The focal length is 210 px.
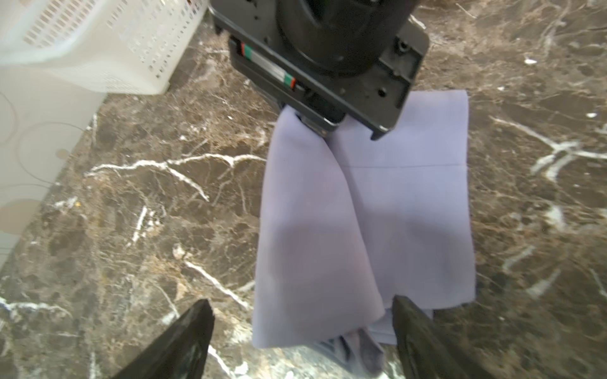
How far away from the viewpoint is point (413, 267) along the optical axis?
0.15 meters

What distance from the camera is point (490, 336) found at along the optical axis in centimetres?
12.8

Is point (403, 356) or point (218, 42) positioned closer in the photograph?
point (403, 356)

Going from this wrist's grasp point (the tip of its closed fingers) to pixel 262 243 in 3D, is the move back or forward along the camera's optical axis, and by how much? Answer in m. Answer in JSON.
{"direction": "forward", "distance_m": 0.032}

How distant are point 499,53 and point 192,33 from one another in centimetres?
38.9

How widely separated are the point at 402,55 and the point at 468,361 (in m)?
0.13

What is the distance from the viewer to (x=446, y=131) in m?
0.17

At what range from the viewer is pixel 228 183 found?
0.23 meters

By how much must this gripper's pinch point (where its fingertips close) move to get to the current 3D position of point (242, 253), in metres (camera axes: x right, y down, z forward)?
(-0.055, 0.005, 0.100)

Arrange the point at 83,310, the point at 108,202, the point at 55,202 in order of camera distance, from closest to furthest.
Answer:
1. the point at 83,310
2. the point at 108,202
3. the point at 55,202

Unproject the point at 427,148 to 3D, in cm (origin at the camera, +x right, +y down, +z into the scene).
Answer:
(10.1, -3.0, 16.9)

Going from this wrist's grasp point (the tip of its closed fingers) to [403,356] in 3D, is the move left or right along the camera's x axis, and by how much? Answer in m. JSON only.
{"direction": "right", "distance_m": 0.041}

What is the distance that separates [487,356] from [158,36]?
17.25 inches

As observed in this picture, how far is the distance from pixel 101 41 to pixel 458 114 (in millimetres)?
349

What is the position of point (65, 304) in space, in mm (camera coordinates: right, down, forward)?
(-269, 123, 242)

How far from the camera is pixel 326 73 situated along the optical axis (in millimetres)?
100

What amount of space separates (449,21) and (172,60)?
1.152ft

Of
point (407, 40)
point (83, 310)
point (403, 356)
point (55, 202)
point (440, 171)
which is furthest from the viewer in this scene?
point (55, 202)

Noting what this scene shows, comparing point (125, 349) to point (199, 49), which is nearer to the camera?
point (125, 349)

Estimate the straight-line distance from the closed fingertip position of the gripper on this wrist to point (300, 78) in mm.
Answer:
101

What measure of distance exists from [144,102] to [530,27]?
0.46m

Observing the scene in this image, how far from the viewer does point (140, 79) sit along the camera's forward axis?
278 millimetres

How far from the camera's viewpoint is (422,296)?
14.4 centimetres

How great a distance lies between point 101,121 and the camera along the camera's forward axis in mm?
350

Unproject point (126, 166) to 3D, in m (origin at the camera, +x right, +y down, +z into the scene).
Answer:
(-0.239, -0.027, 0.289)

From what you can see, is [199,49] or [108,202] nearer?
[108,202]

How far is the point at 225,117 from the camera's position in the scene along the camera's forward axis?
0.26 meters
